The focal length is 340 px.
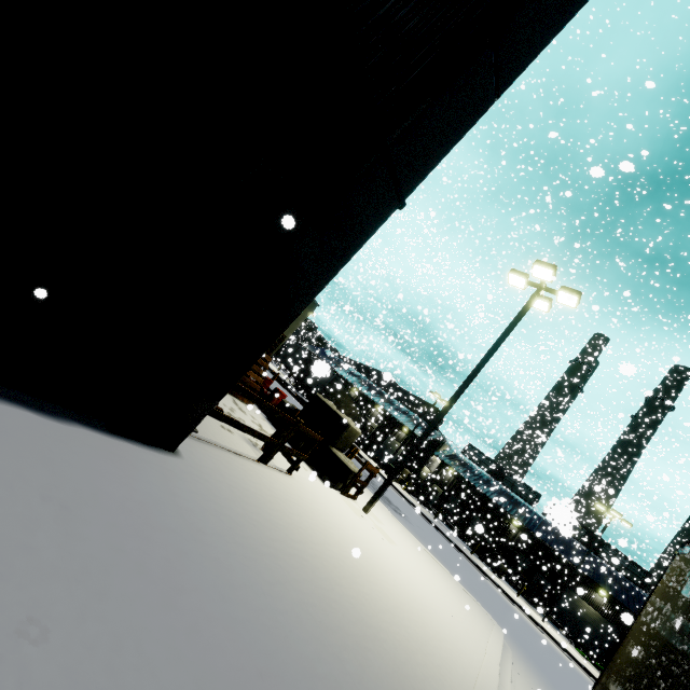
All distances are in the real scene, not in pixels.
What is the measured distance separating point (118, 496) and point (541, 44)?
8.76 metres

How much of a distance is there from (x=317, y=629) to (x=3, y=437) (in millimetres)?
3462

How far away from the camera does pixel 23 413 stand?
3.11 metres

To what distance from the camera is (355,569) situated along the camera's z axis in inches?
235

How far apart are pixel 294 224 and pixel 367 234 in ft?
3.88

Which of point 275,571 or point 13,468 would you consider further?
point 275,571

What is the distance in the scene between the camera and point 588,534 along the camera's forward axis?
40.9 meters

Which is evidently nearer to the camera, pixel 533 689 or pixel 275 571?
pixel 275 571

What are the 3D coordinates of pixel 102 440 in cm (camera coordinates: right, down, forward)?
(-257, 101, 367)

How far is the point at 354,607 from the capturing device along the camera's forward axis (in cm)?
474

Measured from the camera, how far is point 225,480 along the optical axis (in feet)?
16.8

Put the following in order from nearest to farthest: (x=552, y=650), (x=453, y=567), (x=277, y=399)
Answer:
1. (x=277, y=399)
2. (x=453, y=567)
3. (x=552, y=650)

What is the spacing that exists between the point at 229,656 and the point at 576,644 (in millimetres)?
42419

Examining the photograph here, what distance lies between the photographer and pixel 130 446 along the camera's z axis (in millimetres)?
3969

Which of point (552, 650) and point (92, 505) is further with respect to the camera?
point (552, 650)

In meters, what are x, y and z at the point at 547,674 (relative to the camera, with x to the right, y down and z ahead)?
(7.10, 11.57, 12.12)

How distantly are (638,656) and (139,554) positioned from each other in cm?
555

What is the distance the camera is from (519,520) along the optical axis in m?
36.9

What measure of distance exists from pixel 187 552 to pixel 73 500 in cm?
107

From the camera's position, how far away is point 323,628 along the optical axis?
12.4 feet

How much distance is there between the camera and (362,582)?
575 cm

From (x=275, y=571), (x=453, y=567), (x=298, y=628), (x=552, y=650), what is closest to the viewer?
(x=298, y=628)

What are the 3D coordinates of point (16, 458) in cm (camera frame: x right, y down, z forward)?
(-252, 87, 265)
